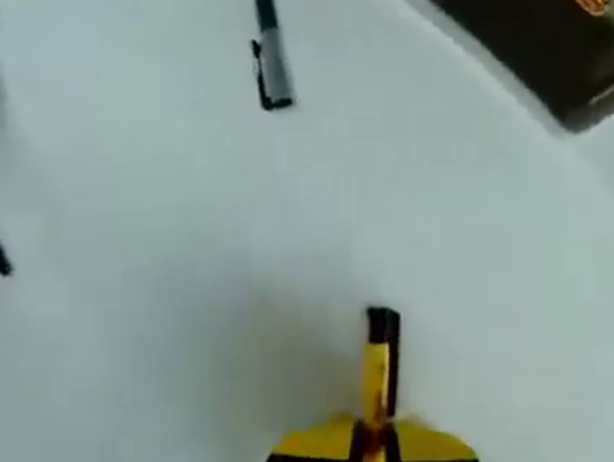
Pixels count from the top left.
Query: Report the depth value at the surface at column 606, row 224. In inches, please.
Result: The camera is 5.4 in from the surface at column 606, row 224.
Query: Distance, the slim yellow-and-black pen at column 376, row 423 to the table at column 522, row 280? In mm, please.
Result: About 85 mm.
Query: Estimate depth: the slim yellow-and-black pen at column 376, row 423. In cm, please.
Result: Estimated at 10.8 cm.
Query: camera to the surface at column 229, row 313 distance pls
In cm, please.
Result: 12.2 cm.
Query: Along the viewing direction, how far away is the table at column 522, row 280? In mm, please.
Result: 128 mm from the camera.
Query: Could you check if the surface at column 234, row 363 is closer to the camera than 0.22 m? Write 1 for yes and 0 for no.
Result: 1
